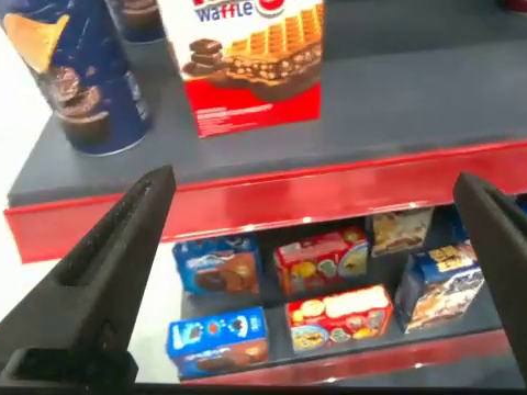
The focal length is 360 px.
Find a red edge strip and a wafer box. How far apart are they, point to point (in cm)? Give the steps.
Red edge strip: pixel (259, 202), depth ≈ 24.1 cm
Wafer box: pixel (247, 42), depth ≈ 21.7 cm
Difference in the image plane ≈ 9.7 cm
Depth difference = 24.1 - 21.7 = 2.4 cm
Distance = √(difference in the image plane² + depth difference²) = √(9.7² + 2.4²) = 10.0 cm
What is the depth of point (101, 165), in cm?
24.3
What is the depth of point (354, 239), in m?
0.536
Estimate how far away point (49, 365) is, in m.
0.064
